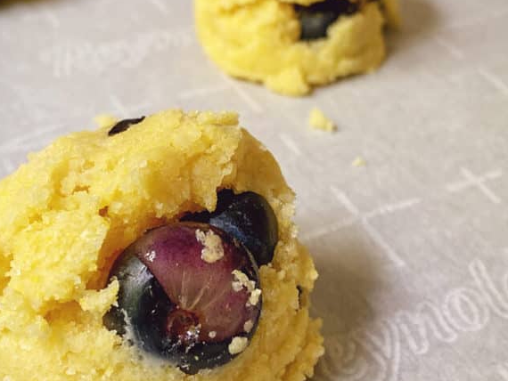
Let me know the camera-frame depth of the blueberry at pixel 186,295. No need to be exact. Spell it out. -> Thirteen centimetres.
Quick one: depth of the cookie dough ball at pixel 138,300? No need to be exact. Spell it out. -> Thirteen centimetres.
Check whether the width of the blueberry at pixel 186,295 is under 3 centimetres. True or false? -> True.
